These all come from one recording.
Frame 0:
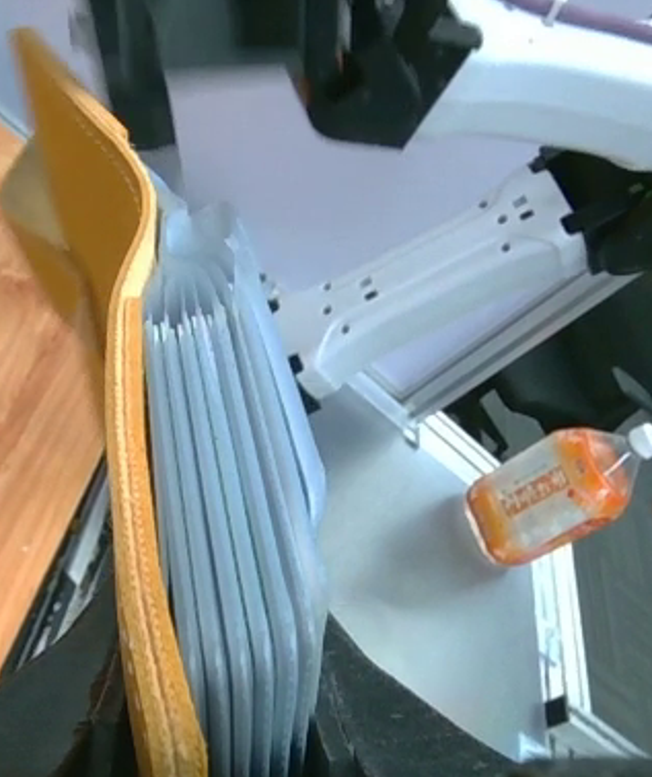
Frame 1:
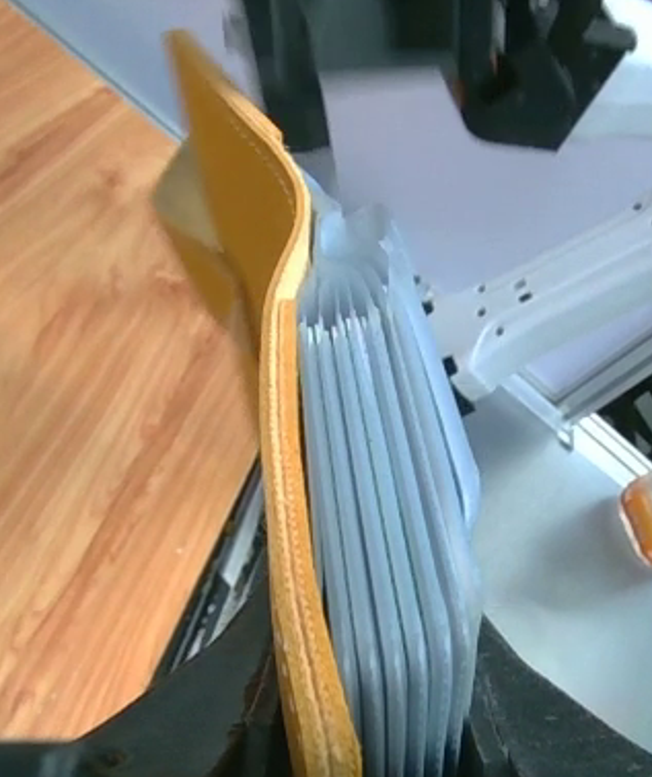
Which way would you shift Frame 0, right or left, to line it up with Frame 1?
right
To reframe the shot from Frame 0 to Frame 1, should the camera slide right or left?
left
